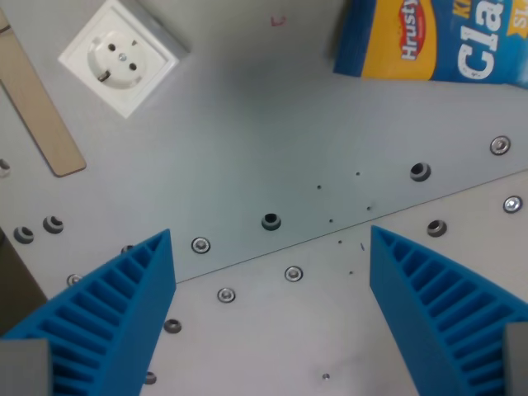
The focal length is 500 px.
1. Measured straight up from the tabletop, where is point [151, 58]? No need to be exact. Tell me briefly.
Point [151, 58] is 2 inches above the tabletop.
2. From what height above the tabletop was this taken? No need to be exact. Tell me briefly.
The camera is 16 inches above the tabletop.
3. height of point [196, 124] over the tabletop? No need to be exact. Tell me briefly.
Relative to the tabletop, the height of point [196, 124] is 0 inches.
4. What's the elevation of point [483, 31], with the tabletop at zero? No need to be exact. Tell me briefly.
Point [483, 31] is 1 inch above the tabletop.
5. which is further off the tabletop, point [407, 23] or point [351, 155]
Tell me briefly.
The one that's higher is point [407, 23].
